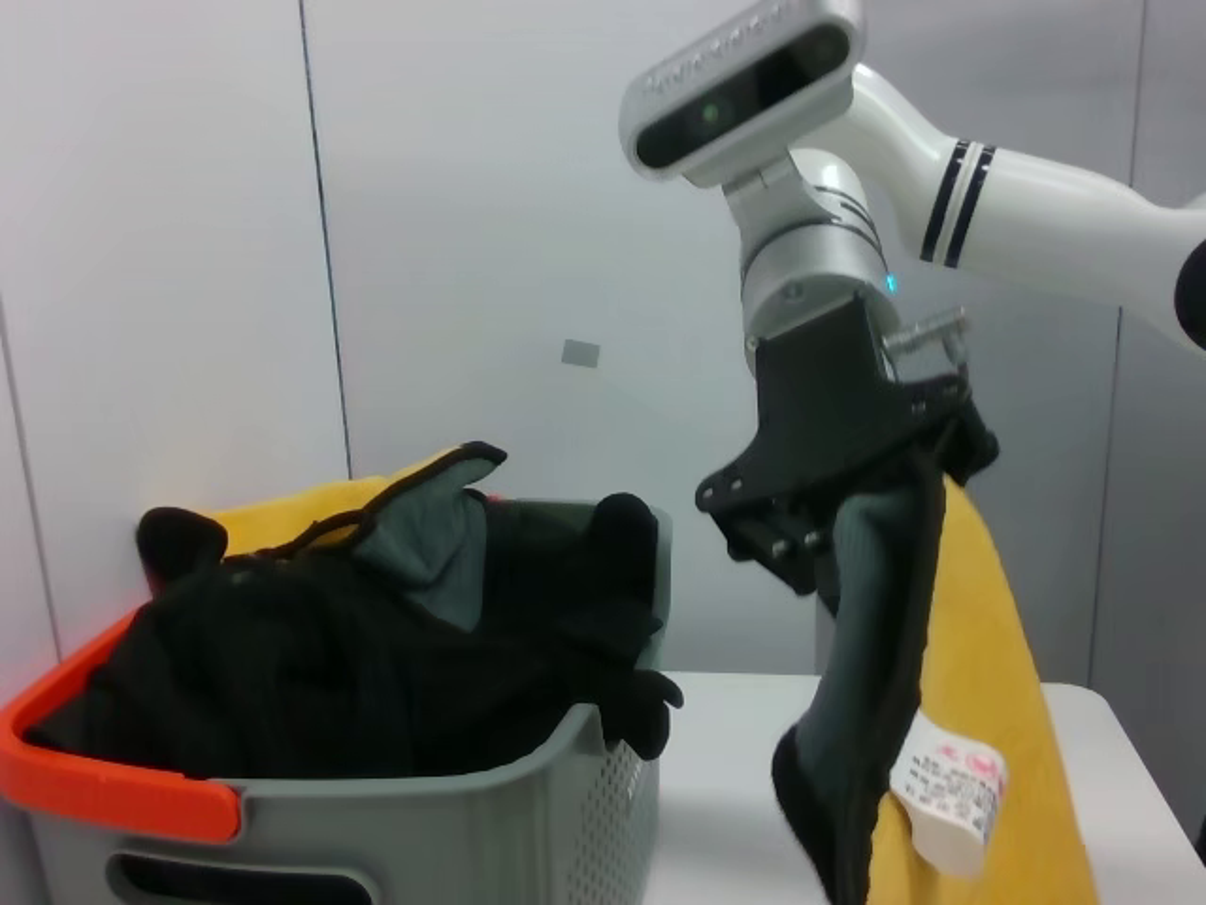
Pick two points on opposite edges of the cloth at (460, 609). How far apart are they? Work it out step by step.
True span: about 28.6 cm
Edges: (122, 638), (650, 593)
Span in the image = sqrt((650 - 122)^2 + (638 - 593)^2) = 530 px
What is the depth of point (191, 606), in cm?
52.6
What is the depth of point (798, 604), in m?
0.990
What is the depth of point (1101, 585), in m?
1.514
